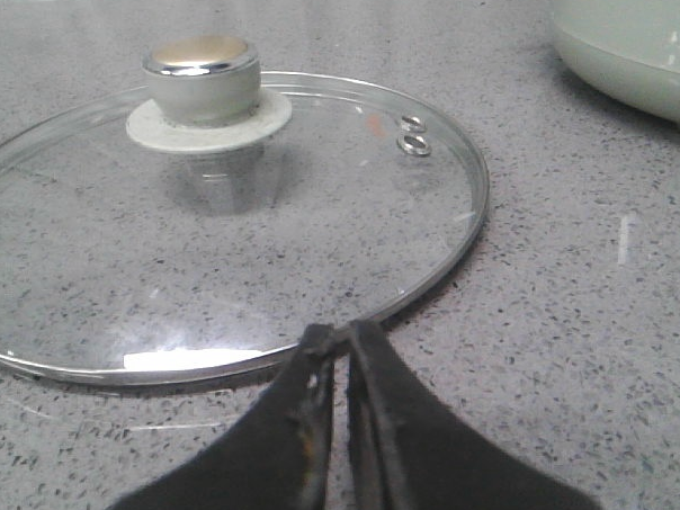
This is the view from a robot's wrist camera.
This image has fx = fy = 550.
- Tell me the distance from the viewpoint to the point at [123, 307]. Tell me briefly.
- About 19.8 cm.
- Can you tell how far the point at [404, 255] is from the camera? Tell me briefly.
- 21.6 cm, roughly.
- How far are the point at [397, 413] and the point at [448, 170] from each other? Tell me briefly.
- Best guess: 20.5 cm.
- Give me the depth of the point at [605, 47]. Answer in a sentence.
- The camera is 27.9 cm from the point at [605, 47].
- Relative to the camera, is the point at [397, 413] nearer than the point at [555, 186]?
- yes
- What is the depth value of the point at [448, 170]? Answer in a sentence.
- Its depth is about 26.7 cm.
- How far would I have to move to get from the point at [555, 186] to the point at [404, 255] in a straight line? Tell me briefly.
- Around 8.7 cm, point to point.
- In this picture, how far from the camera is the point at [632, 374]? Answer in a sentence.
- That's 16.7 cm.
